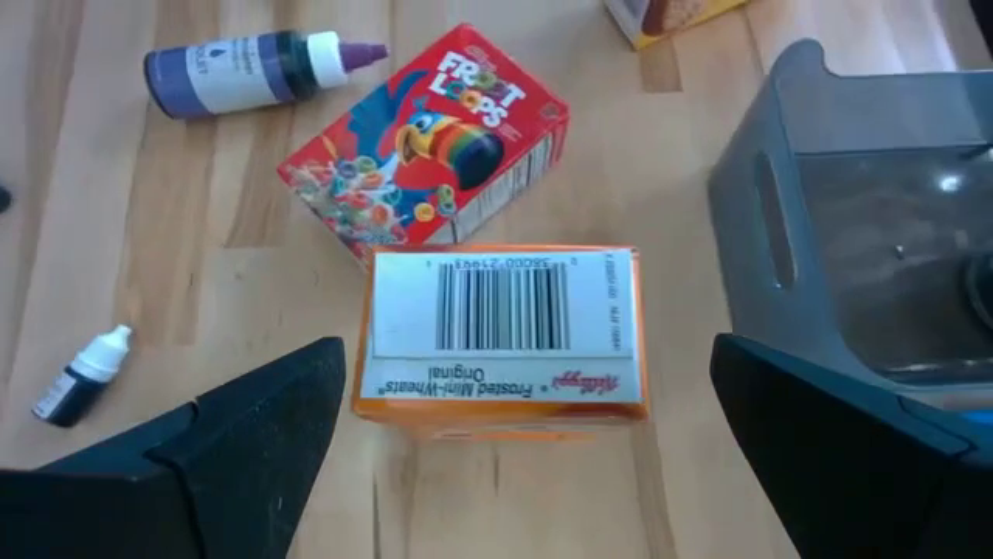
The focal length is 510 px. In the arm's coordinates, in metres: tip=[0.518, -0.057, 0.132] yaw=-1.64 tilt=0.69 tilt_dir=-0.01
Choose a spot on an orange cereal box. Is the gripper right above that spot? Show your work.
Orange cereal box: at (505, 334)
Where the gripper would land: (540, 369)
Gap right in the picture ≈ -0.009 m
Gap up in the picture ≈ 0.007 m
Picture right, in the arm's axes = (cos(yaw), sin(yaw)) = (cos(-1.64), sin(-1.64)) = (-0.069, -0.998)
Picture up, in the arm's axes = (-sin(yaw), cos(yaw)) = (0.998, -0.069)
Move = gap right × picture right + gap up × picture up = -0.009 × (-0.069, -0.998) + 0.007 × (0.998, -0.069) = (0.008, 0.008) m
New position = tip + move = (0.518, -0.057) + (0.008, 0.008) = (0.526, -0.049) m
Length of the move = √(0.008² + 0.008²) = 0.011 m
Lined up (within 0.02 m)? 0.011 < 0.02, so yes
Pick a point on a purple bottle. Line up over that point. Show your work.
Purple bottle: at (256, 70)
Where the gripper would land: (540, 369)
Gap right in the picture ≈ -0.134 m
Gap up in the picture ≈ 0.160 m
Picture right, in the arm's axes = (cos(yaw), sin(yaw)) = (cos(-1.64), sin(-1.64)) = (-0.069, -0.998)
Picture up, in the arm's axes = (-sin(yaw), cos(yaw)) = (0.998, -0.069)
Move = gap right × picture right + gap up × picture up = -0.134 × (-0.069, -0.998) + 0.160 × (0.998, -0.069) = (0.169, 0.123) m
New position = tip + move = (0.518, -0.057) + (0.169, 0.123) = (0.687, 0.066) m
Length of the move = √(0.169² + 0.123²) = 0.209 m
Lined up before the move (within 0.02 m)? 0.209 ≥ 0.02, so no
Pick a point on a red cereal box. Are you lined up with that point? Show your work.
Red cereal box: at (427, 140)
Where the gripper would land: (540, 369)
Gap right in the picture ≈ -0.045 m
Gap up in the picture ≈ 0.114 m
Picture right, in the arm's axes = (cos(yaw), sin(yaw)) = (cos(-1.64), sin(-1.64)) = (-0.069, -0.998)
Picture up, in the arm's axes = (-sin(yaw), cos(yaw)) = (0.998, -0.069)
Move = gap right × picture right + gap up × picture up = -0.045 × (-0.069, -0.998) + 0.114 × (0.998, -0.069) = (0.117, 0.037) m
New position = tip + move = (0.518, -0.057) + (0.117, 0.037) = (0.635, -0.020) m
Length of the move = √(0.117² + 0.037²) = 0.123 m
Lined up (within 0.02 m)? 0.123 ≥ 0.02, so no
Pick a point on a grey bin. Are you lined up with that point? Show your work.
Grey bin: at (869, 235)
Where the gripper would land: (540, 369)
Gap right in the picture ≈ 0.176 m
Gap up in the picture ≈ 0.087 m
Picture right, in the arm's axes = (cos(yaw), sin(yaw)) = (cos(-1.64), sin(-1.64)) = (-0.069, -0.998)
Picture up, in the arm's axes = (-sin(yaw), cos(yaw)) = (0.998, -0.069)
Move = gap right × picture right + gap up × picture up = 0.176 × (-0.069, -0.998) + 0.087 × (0.998, -0.069) = (0.075, -0.182) m
New position = tip + move = (0.518, -0.057) + (0.075, -0.182) = (0.593, -0.239) m
Length of the move = √(0.075² + (-0.182)²) = 0.197 m
Lined up (within 0.02 m)? 0.197 ≥ 0.02, so no
